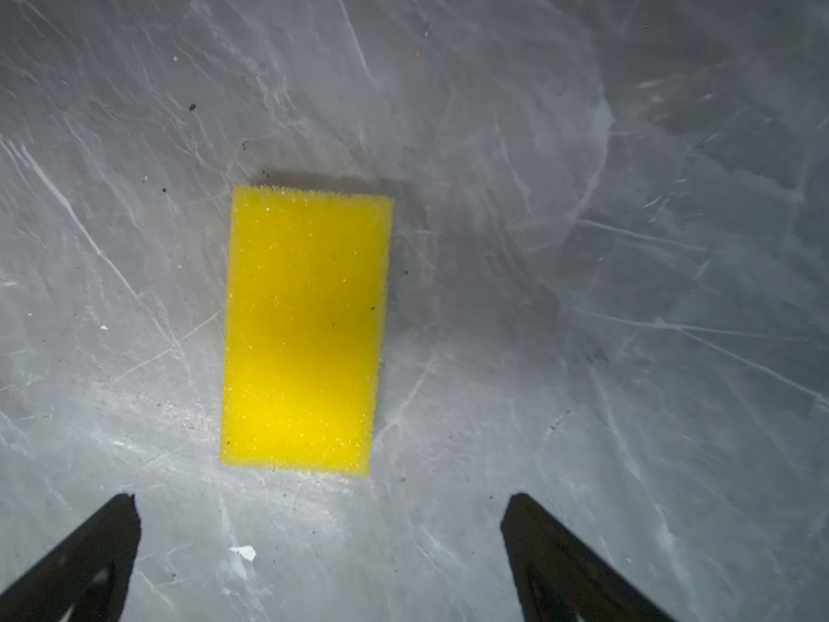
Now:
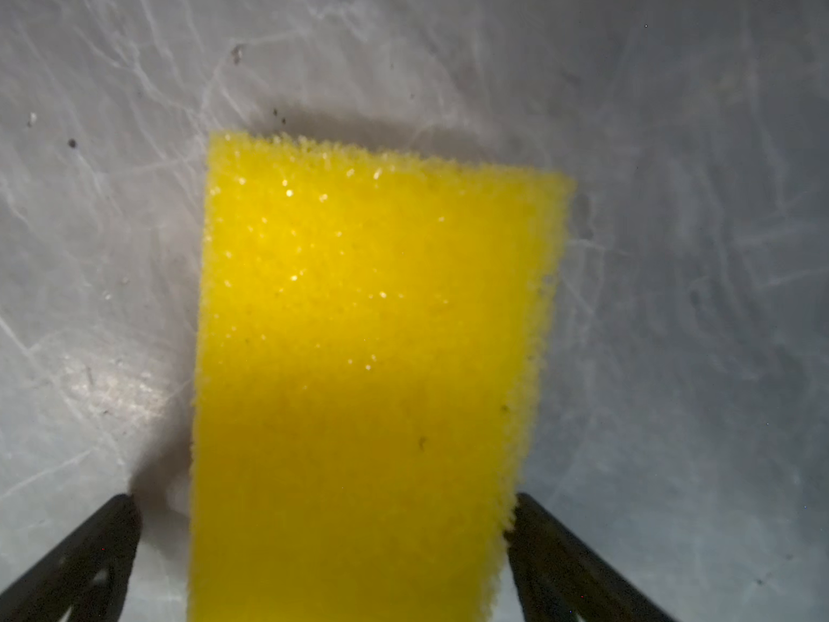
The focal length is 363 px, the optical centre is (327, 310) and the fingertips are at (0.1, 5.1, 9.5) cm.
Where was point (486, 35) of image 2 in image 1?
[365, 131]
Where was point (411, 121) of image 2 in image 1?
[331, 173]
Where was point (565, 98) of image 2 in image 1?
[408, 159]
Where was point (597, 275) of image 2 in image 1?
[434, 248]
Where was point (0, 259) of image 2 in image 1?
[126, 248]
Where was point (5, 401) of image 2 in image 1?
[124, 323]
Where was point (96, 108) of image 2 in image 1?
[176, 173]
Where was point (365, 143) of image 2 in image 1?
[301, 186]
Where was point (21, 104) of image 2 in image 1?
[140, 172]
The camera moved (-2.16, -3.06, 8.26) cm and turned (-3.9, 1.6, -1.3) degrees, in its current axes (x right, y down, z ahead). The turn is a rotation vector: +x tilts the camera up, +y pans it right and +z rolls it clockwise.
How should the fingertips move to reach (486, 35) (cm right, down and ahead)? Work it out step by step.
Same point in image 1: (365, 131)
Lens distortion: small
With the camera's turn undone = (365, 131) rotated by (3.9, -1.6, 1.3) degrees = (360, 101)
Shift in x = 360 - 486 = -126 px
Pixels from centre = 360 - 327 = 33 px
Depth = (focal length * move right - pixels from centre * move ahead) / shift = (363 * (-2.16) - 33 * 8.26) / (-126) = (-784.08 - 272.58) / (-126) = -1056.66 / (-126) = 8.4 cm
Right of the camera ~ 3.7 cm
Down from the camera ~ -6.0 cm
Offset = (right, down, depth) - fingertips = (3.7, -6.0, 8.4) - (0.1, 5.1, 9.5) = (3.6, -11.1, -1.1) cm
Would the fingertips close on that exact spot? no
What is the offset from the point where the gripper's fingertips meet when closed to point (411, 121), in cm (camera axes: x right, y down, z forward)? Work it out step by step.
Same point in image 1: (331, 173)
Lens distortion: small
With the camera's turn undone = (331, 173) rotated by (3.9, -1.6, 1.3) degrees = (324, 144)
Shift in x = 324 - 411 = -87 px
Pixels from centre = 324 - 327 = -3 px
Depth = (focal length * move right - pixels from centre * move ahead) / shift = (363 * (-2.16) - (-3) * 8.26) / (-87) = (-784.08 - (-24.78)) / (-87) = -759.3 / (-87) = 8.7 cm
Right of the camera ~ 2.0 cm
Down from the camera ~ -4.2 cm
Offset = (right, down, depth) - fingertips = (2.0, -4.2, 8.7) - (0.1, 5.1, 9.5) = (1.9, -9.3, -0.8) cm
Would the fingertips close on that exact spot? no
